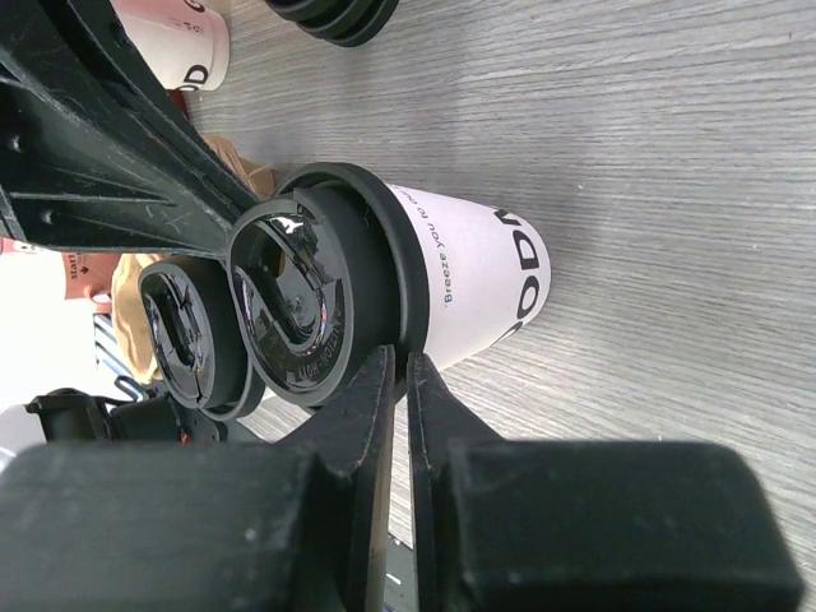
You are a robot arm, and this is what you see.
[request] What's the straight-line gap from fingertip to the black lid near [313, 274]?
A) 3.8 cm
B) 10.7 cm
C) 6.3 cm
[reply] A)
[request] What left-right shift would put the TCP in line with the uncovered white cup near [180, 37]?
A) right by 16.8 cm
B) left by 16.8 cm
[reply] B)
[request] What distance along the pointing axis separates the jaws from the uncovered white cup near [180, 37]?
A) 30.1 cm
B) 19.2 cm
[reply] A)
